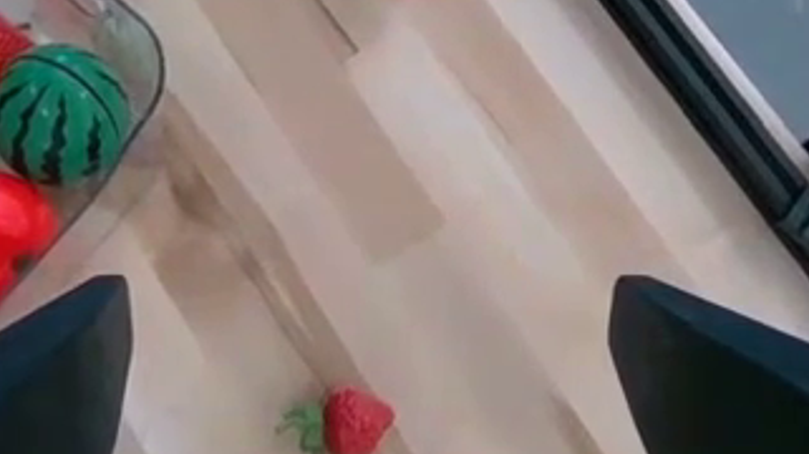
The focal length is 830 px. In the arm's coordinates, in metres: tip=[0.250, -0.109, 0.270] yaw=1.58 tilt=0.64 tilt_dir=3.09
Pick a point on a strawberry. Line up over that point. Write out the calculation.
Strawberry: at (351, 422)
Spot straight below the gripper: (312, 381)
Gap right in the image ≈ 0.015 m
Gap up in the image ≈ -0.018 m
Image right, in the arm's axes = (cos(yaw), sin(yaw)) = (cos(1.58), sin(1.58)) = (-0.009, 1.000)
Image up, in the arm's axes = (-sin(yaw), cos(yaw)) = (-1.000, -0.009)
Move = gap right · image right + gap up · image up = 0.015 · (-0.009, 1.000) + (-0.018) · (-1.000, -0.009) = (0.018, 0.015) m
Goal = tip + move = (0.250, -0.109) + (0.018, 0.015) = (0.268, -0.094) m
Length of the move = √(0.018² + 0.015²) = 0.023 m
Lined up before the move (within 0.02 m)? 0.023 ≥ 0.02, so no
